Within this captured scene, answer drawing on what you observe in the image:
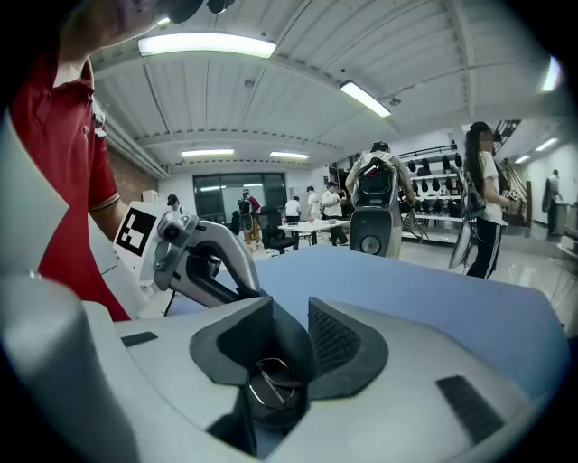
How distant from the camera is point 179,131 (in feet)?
6.593

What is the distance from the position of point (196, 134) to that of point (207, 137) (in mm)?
260

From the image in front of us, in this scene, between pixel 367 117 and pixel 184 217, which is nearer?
pixel 184 217

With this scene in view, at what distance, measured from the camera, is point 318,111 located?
2.239 m

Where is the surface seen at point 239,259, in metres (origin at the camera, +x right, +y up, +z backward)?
(-0.057, -0.033, -0.145)

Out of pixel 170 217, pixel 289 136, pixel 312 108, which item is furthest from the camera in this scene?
pixel 289 136

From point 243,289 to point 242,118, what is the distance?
321.5cm

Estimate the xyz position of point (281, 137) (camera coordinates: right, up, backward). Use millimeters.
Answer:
(-240, 2418, -3191)

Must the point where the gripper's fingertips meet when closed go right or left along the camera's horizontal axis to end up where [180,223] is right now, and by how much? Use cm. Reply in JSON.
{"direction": "left", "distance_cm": 12.7}

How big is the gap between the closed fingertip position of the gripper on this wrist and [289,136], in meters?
3.988

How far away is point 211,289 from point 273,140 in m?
3.782

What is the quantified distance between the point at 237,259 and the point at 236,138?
3486mm

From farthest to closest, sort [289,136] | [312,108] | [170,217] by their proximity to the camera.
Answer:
[289,136]
[312,108]
[170,217]

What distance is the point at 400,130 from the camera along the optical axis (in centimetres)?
261.5

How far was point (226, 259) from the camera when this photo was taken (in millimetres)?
143

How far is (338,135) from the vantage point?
3230 millimetres

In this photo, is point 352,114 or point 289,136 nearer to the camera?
point 352,114

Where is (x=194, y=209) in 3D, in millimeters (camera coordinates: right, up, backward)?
(-3268, 702, -4079)

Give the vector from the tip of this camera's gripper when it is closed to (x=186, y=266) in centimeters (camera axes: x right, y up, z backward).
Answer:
(-12.1, 0.8, -3.5)

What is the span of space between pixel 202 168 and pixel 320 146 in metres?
3.936

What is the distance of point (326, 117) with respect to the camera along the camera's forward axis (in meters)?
2.428

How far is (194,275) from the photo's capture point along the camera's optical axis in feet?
0.461

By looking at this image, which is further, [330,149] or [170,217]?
[330,149]

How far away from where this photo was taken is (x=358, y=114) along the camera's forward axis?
7.373 feet

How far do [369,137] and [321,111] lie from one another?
6.489ft

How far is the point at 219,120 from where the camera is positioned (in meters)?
2.106
